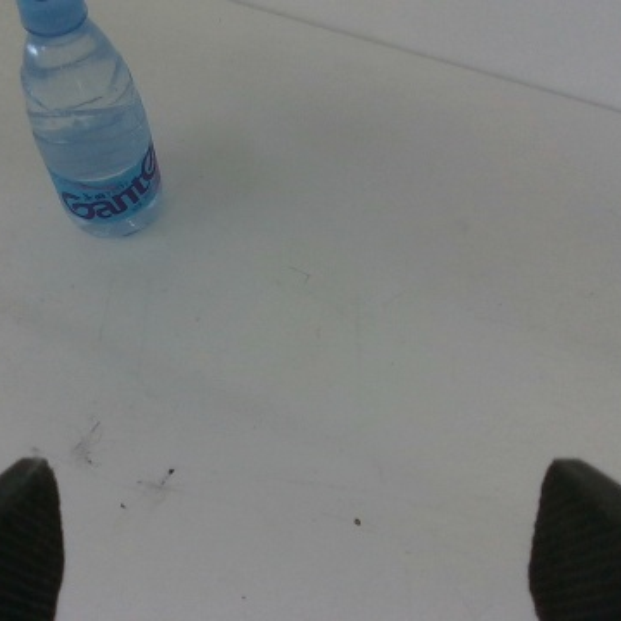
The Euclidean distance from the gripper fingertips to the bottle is 338 millimeters.
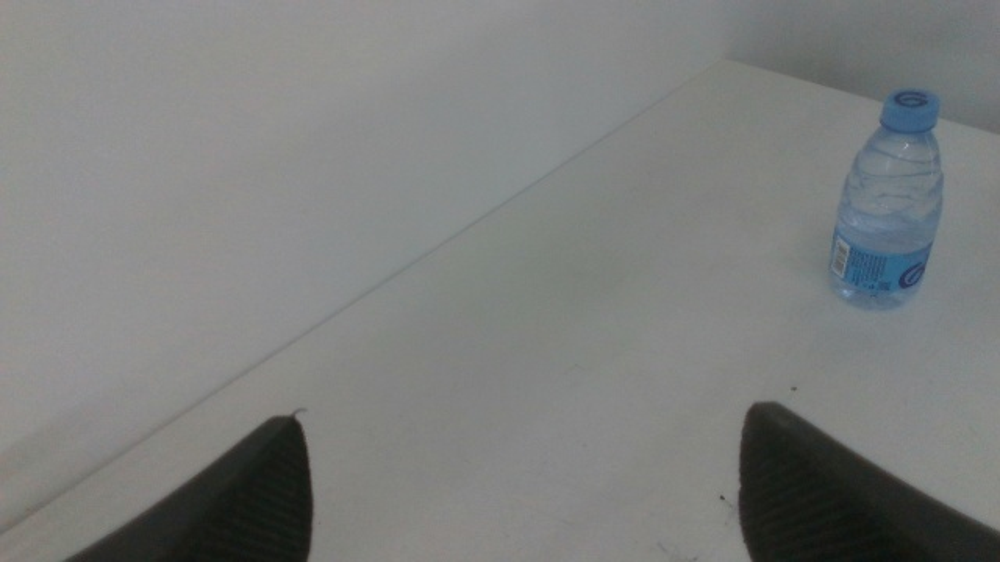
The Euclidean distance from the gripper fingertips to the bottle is 441 millimeters.
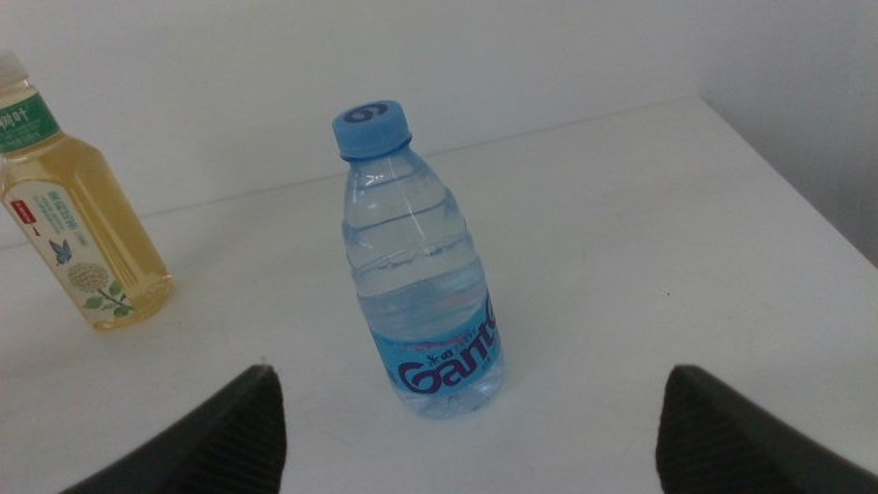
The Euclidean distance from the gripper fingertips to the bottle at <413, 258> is 165 millimeters.
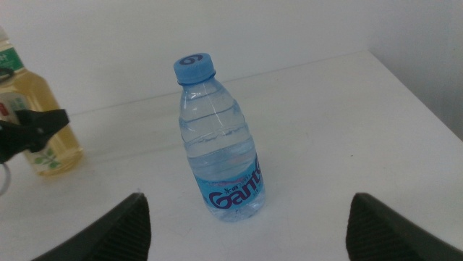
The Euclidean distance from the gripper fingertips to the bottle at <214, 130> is 163 millimeters.
